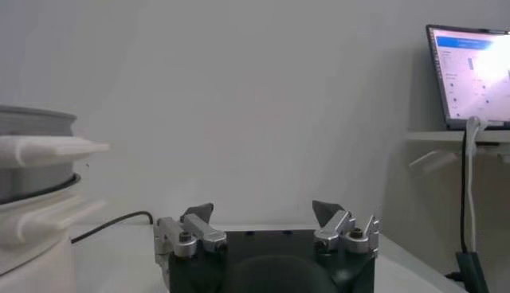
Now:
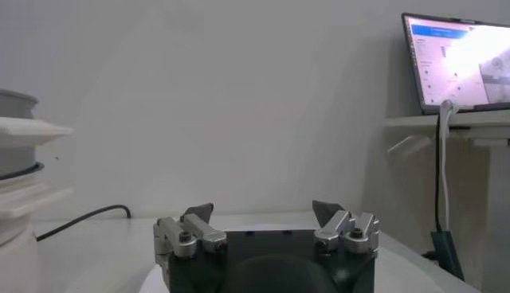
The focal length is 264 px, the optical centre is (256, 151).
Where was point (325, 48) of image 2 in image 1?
[346, 61]
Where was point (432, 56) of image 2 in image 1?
[458, 68]
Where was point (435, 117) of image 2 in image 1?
[461, 133]
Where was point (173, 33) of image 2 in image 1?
[197, 47]
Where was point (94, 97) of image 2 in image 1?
[122, 109]
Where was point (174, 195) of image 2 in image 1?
[194, 204]
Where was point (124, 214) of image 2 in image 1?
[147, 220]
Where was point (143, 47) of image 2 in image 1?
[169, 61]
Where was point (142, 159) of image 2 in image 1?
[165, 168]
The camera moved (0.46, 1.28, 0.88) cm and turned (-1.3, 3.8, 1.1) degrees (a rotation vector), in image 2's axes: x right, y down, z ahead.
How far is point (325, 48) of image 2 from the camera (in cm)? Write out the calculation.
Same point in image 1: (346, 61)
Lens distortion: small
Without the rotation = (346, 61) rotated by (1.3, -3.8, -1.1) degrees = (326, 55)
Parallax in y = 55 - 48 = 7 px, too small to triangulate
Depth by eye ~ 62.8 cm
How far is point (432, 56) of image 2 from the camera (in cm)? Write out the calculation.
Same point in image 1: (458, 68)
Lens distortion: small
Without the rotation = (458, 68) rotated by (1.3, -3.8, -1.1) degrees = (431, 62)
Parallax in y = 62 - 56 = 6 px, too small to triangulate
Depth by eye ~ 60.7 cm
